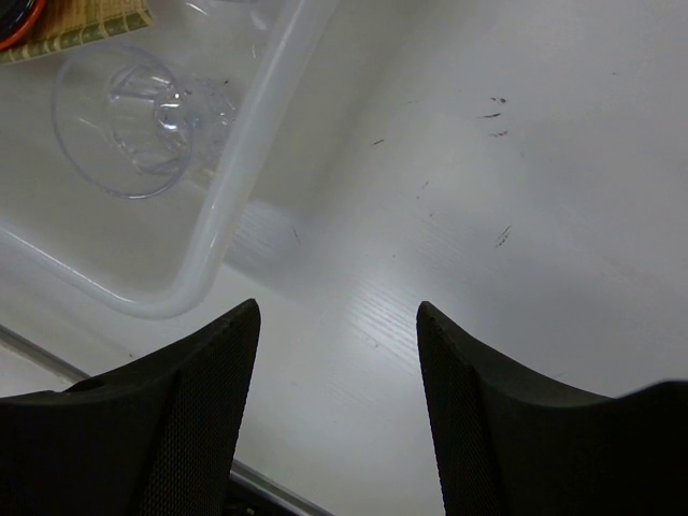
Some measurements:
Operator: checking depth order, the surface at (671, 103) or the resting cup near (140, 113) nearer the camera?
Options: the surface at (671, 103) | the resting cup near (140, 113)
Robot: the surface at (671, 103)
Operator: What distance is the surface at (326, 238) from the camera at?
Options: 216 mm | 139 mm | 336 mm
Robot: 336 mm
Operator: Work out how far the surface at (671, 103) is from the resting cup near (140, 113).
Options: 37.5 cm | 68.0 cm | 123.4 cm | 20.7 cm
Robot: 37.5 cm
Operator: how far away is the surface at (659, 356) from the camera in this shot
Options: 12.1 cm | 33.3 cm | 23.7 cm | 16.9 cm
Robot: 33.3 cm
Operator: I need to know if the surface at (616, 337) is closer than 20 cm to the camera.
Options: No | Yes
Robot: No
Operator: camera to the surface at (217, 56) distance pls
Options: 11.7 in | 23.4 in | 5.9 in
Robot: 11.7 in
